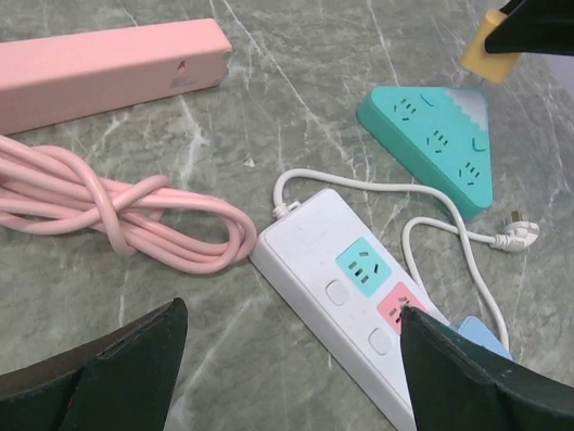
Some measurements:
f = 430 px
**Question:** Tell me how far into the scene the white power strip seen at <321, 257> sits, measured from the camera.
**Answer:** 0.28 meters

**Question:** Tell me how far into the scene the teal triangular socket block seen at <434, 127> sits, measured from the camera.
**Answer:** 0.39 meters

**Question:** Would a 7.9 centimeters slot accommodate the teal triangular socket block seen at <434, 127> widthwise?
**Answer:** Nope

